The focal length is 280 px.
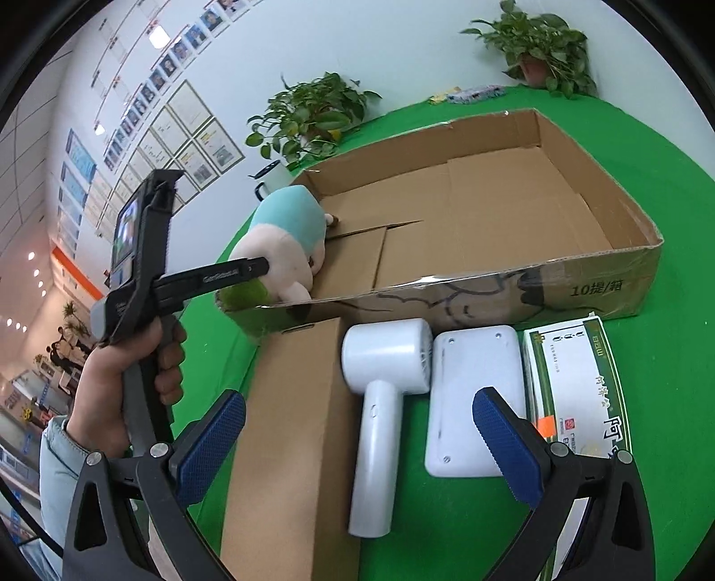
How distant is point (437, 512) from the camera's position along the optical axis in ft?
0.476

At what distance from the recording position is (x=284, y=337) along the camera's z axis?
0.235 meters

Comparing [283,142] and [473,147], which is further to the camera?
[283,142]

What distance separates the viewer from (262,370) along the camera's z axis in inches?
8.75

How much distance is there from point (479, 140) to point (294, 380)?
474mm

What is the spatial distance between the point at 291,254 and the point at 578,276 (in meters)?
0.278

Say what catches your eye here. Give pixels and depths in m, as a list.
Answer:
- green-and-white printed box [576, 380]: 0.126 m
- glossy white hair dryer [380, 402]: 0.185 m
- long plain cardboard carton [294, 438]: 0.168 m
- rounded white plastic slab [469, 380]: 0.177 m

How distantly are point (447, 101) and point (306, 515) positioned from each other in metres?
1.156

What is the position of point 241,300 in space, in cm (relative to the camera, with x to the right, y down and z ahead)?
(-11.3, -0.7, 25.0)

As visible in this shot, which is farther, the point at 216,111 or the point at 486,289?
the point at 216,111

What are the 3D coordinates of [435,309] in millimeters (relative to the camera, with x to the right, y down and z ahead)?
(58, 1, 195)

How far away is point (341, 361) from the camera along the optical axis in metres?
0.204

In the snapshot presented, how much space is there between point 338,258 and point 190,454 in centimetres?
33.6

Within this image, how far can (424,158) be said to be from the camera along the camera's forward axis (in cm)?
43.8

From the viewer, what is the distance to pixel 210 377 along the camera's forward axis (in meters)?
0.360

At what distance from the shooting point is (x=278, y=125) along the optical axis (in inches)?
39.25

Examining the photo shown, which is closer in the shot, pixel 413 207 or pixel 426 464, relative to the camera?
pixel 426 464

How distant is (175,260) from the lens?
240.1 cm
